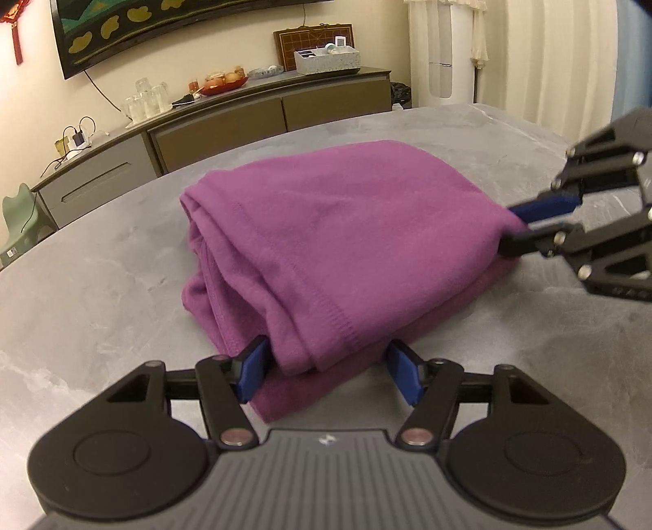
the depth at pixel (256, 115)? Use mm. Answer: 1138 millimeters
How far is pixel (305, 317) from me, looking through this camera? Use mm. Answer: 139 millimeters
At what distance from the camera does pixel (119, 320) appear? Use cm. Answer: 21.0 centimeters
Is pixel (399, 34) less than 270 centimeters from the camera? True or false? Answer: True
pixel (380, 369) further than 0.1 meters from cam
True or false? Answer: True
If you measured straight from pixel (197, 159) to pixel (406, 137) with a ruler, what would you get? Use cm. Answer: 105.1 centimeters
